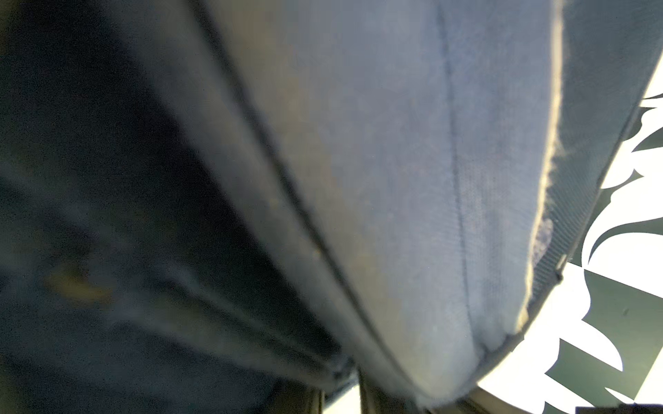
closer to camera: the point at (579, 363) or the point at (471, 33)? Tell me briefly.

The point at (471, 33), it seems.

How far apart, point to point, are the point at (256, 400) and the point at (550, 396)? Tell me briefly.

About 32.4 inches, straight-line.

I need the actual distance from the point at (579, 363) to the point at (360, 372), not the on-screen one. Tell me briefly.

Somewhere around 30.2 inches.

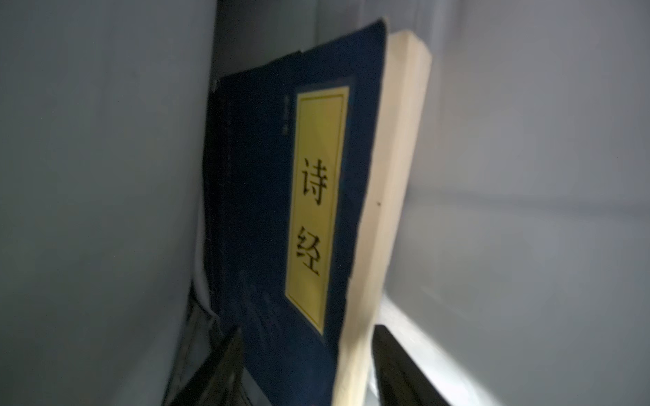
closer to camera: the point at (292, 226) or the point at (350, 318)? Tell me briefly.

The point at (350, 318), it seems.

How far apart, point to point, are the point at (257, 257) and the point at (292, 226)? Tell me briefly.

About 1.7 inches, straight-line.

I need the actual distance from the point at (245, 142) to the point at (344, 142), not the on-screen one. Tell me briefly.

Somewhere around 3.2 inches.

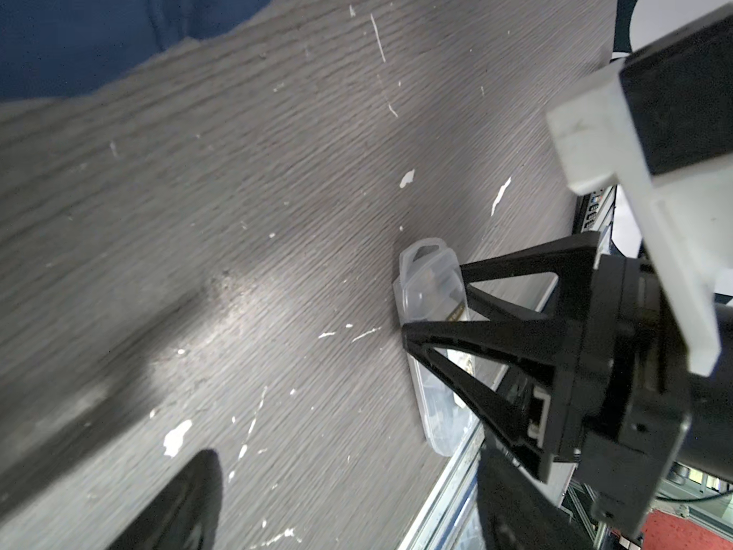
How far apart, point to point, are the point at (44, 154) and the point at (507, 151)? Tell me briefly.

About 9.9 inches, straight-line.

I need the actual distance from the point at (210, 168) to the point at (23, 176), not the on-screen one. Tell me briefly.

Somewhere around 1.7 inches.

